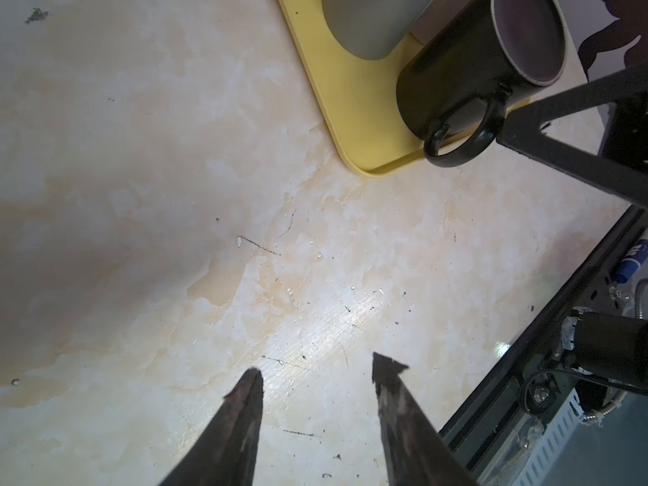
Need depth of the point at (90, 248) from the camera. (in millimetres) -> Roughly 167 millimetres from the viewpoint.
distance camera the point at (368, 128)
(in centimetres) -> That's 24.5 centimetres.
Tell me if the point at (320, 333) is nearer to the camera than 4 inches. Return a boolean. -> false
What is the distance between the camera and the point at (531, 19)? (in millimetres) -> About 184 millimetres.
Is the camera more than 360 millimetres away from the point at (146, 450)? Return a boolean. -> false
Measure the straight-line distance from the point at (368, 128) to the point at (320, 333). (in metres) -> Close to 0.172 metres.
